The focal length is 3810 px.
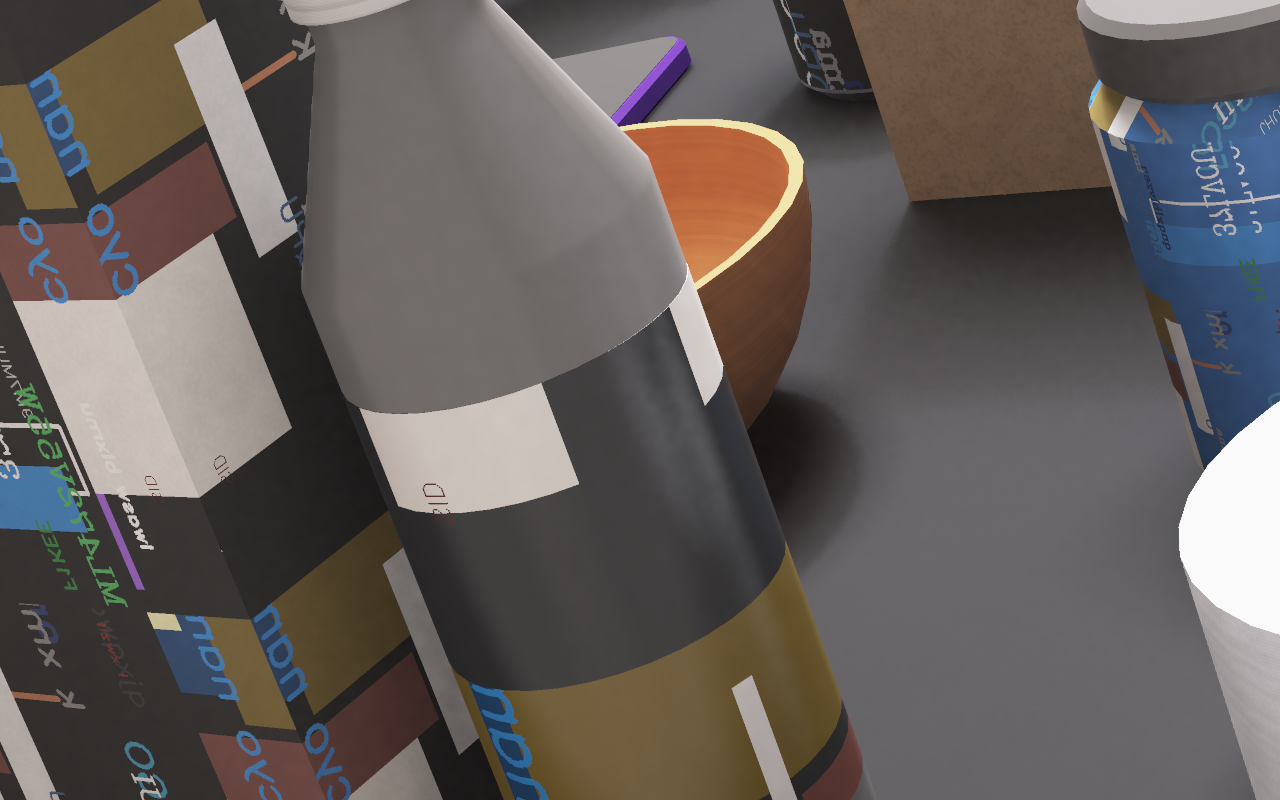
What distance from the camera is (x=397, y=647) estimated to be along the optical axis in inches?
24.47

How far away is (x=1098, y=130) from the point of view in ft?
2.191

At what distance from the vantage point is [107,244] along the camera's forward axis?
57.6cm

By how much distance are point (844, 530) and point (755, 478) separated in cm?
14.5

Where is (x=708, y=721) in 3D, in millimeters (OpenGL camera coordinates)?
(11, -49, -586)

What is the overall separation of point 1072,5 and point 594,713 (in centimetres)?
30.2

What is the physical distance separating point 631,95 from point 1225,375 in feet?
1.184

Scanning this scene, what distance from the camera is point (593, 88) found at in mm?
1019

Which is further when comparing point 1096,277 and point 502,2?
point 502,2

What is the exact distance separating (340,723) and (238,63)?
0.350ft

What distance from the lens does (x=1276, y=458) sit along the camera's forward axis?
0.590 meters

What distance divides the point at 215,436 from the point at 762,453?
0.211 meters

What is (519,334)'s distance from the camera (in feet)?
1.835

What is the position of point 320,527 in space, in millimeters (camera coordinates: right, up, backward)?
(-51, -20, -609)

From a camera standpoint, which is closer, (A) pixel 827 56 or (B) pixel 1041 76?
(B) pixel 1041 76

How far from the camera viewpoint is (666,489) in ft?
1.884

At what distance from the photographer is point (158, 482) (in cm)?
59.4

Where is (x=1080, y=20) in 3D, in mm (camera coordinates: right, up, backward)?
(77, 66, -664)

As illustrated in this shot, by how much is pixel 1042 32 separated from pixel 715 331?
151 millimetres

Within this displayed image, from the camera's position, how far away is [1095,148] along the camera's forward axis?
2.787 feet

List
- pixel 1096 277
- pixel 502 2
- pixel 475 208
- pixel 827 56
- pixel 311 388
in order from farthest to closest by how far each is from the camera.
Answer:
pixel 502 2, pixel 827 56, pixel 1096 277, pixel 311 388, pixel 475 208

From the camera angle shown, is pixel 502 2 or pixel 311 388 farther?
pixel 502 2

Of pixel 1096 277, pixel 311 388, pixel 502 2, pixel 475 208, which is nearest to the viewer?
pixel 475 208
